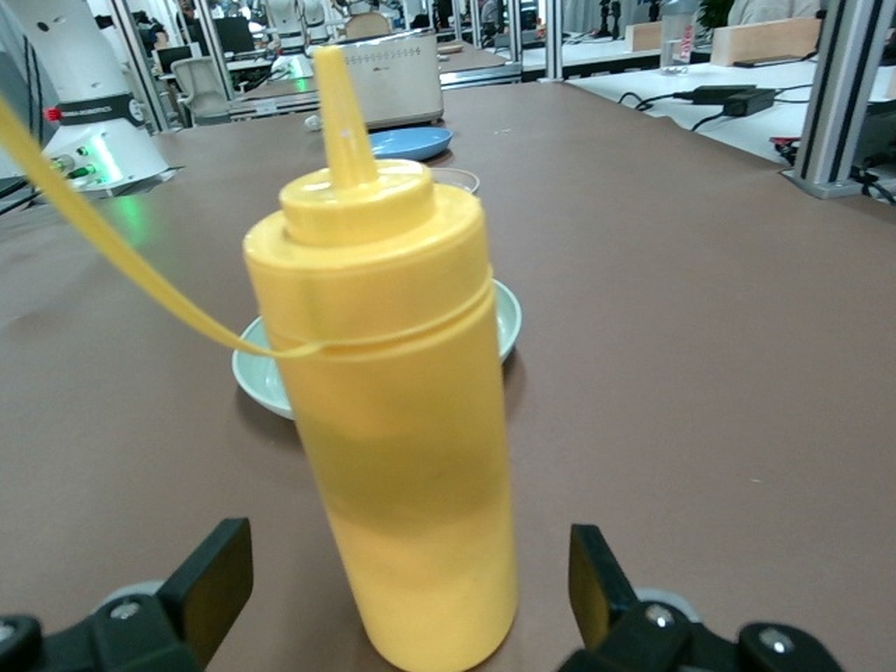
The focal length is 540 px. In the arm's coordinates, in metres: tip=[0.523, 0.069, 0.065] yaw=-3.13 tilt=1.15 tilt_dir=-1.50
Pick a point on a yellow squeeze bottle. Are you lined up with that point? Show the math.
Yellow squeeze bottle: pixel (398, 422)
Going straight down, the gripper lands at: (415, 535)
Error right in the picture ~ 0.006 m (as if seen from straight overhead; perspective puts the point's pixel left of the landing spot)
Error up in the picture ~ -0.017 m (as if seen from straight overhead; perspective puts the point's pixel above the landing spot)
Picture right, in the arm's axes = (cos(yaw), sin(yaw)) = (cos(-3.13), sin(-3.13)) = (-1.000, -0.012)
Picture up, in the arm's axes = (-sin(yaw), cos(yaw)) = (0.012, -1.000)
Move = error right * picture right + error up * picture up = 0.006 * (-1.000, -0.012) + (-0.017) * (0.012, -1.000) = (-0.006, 0.017) m
Target = tip + move = (0.523, 0.069) + (-0.006, 0.017) = (0.517, 0.086) m
Distance to move = sqrt((-0.006)**2 + 0.017**2) = 0.018 m
Lined up (within 0.02 m)? 0.018 < 0.02, so yes
